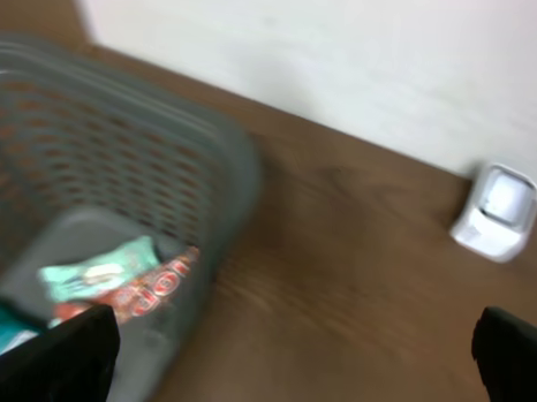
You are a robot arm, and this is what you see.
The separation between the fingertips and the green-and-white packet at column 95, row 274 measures 43 cm.
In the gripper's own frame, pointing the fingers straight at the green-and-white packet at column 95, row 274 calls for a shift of 24 cm left and 21 cm down.
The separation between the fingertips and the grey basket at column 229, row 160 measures 23 cm.
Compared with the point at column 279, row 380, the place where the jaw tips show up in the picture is higher.
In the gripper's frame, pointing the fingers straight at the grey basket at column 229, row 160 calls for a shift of 5 cm left and 4 cm down.
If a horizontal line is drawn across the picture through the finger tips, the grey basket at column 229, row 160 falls above it.
